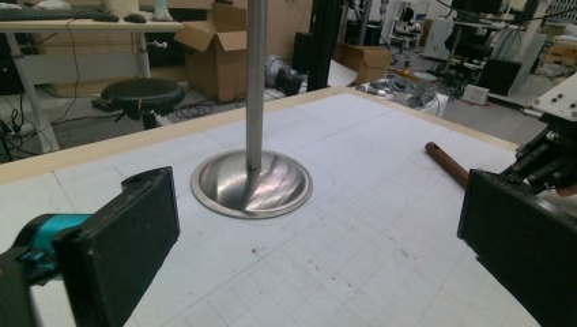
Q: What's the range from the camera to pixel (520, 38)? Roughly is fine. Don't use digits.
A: three thousand two hundred fifty-five millimetres
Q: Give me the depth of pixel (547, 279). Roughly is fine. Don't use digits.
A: sixty-one millimetres
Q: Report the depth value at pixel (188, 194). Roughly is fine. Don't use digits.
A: three hundred thirty-nine millimetres
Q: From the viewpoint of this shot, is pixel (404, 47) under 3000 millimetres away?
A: no
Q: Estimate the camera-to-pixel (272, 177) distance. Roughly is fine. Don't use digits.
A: three hundred seventy-one millimetres
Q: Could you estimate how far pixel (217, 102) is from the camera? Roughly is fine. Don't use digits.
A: two thousand four hundred two millimetres
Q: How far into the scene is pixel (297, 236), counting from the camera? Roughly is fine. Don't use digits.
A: two hundred ninety-seven millimetres
